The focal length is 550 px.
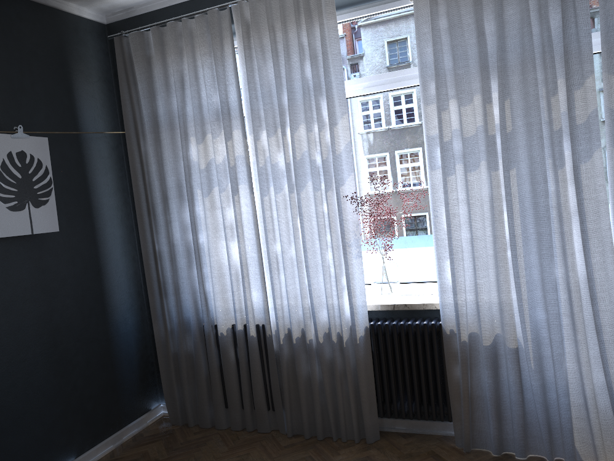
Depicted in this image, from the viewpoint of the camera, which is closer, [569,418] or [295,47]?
[569,418]

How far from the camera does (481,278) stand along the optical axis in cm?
297

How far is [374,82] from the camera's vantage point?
3480 mm

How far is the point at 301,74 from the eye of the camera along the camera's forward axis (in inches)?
127

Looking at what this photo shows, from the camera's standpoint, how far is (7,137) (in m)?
3.04

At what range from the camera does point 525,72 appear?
2.78 meters

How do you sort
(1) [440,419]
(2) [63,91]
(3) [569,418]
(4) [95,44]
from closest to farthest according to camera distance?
(3) [569,418] → (1) [440,419] → (2) [63,91] → (4) [95,44]

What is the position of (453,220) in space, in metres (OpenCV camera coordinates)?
(0.80, -0.06, 2.98)

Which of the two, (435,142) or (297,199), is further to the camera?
(297,199)

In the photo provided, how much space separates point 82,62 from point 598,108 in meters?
3.27

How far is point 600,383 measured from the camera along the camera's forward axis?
282cm

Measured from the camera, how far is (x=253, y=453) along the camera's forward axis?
11.1ft

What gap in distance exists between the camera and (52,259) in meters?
3.38

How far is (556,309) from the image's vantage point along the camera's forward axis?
282 cm

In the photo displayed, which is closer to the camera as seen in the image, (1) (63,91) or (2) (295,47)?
(2) (295,47)

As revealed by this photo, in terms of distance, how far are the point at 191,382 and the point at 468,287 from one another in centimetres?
207

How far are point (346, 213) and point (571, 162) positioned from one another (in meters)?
1.22

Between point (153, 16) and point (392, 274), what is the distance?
7.95 feet

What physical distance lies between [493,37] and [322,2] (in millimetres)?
969

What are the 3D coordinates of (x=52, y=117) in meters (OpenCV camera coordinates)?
(-1.62, -0.72, 3.47)

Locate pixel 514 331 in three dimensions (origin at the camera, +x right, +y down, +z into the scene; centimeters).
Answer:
(111, 54, 292)

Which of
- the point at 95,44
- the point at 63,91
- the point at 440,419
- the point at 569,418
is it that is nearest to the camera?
the point at 569,418

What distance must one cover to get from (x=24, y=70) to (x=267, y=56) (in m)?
1.47
